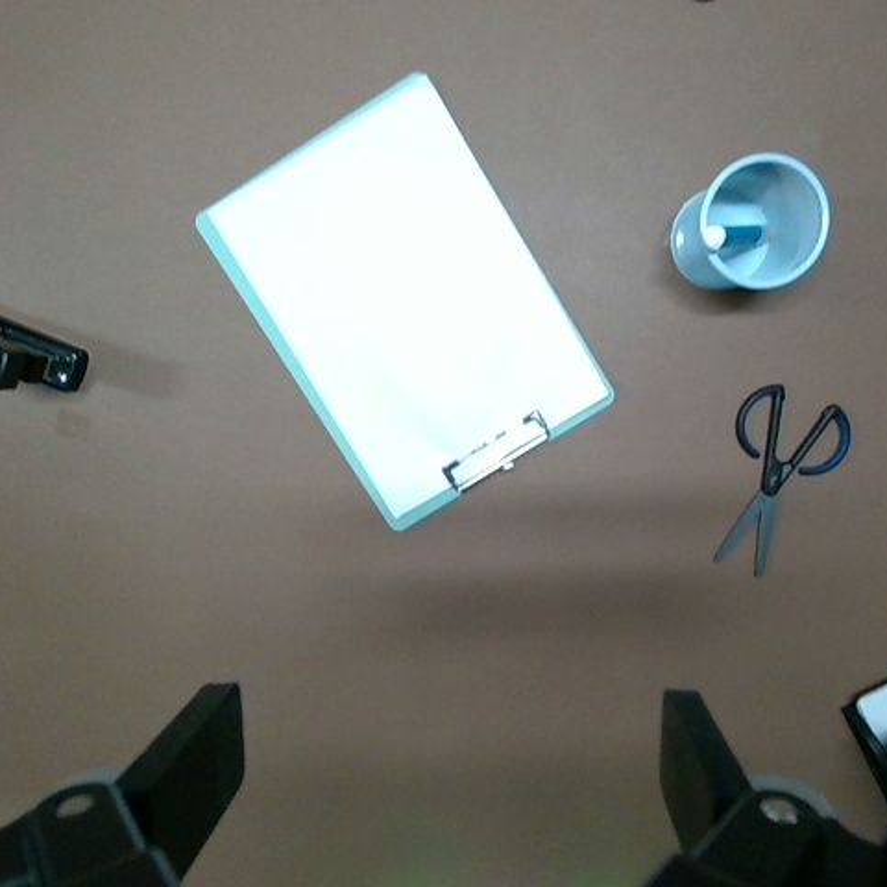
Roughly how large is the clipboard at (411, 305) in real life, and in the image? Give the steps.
Real span ≈ 31.0 cm
Edges: (307, 143), (513, 463)
Span in the image = √((513 - 307)² + (463 - 143)²) = 381 px
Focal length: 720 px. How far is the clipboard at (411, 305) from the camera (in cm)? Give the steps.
Depth = focal length × real span / span in the image = 720 × 31.0 / 381 = 58.6 cm
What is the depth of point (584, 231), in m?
0.583
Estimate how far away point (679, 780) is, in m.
0.133
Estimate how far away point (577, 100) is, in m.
0.571
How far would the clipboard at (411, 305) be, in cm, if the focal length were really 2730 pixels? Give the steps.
Depth = focal length × real span / span in the image = 2730 × 31.0 / 381 = 222.1 cm
